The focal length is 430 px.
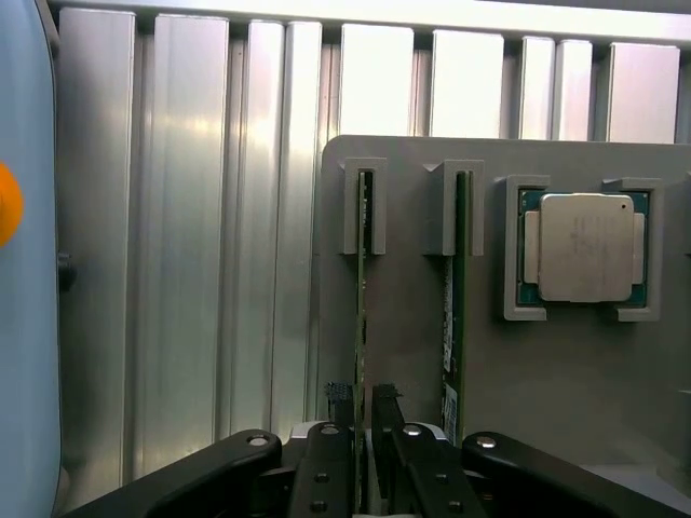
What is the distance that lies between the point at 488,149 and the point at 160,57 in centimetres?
14.5

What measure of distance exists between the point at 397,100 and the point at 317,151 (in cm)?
4.1

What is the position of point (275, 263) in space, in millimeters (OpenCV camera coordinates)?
(-30, 0, 186)

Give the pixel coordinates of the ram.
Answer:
(362,303)

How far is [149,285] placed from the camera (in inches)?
7.23

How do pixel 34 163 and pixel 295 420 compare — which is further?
pixel 295 420

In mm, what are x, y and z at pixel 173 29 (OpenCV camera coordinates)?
(-73, -100, 180)

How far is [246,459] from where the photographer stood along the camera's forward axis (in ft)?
0.297

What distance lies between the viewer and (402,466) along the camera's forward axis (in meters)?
0.091

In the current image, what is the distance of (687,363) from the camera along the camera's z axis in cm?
18.4

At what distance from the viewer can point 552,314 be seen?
0.181m

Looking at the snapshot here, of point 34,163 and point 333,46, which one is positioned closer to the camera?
point 34,163

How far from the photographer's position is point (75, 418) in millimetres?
183

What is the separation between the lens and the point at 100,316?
0.598 feet

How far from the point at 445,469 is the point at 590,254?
0.121 metres

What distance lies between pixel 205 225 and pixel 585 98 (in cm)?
17.7

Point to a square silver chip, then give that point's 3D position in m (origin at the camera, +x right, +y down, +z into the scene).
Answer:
(583,246), at (0.094, -0.007, 0.167)

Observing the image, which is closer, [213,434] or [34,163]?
[34,163]

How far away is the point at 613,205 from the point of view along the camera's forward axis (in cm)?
16.7
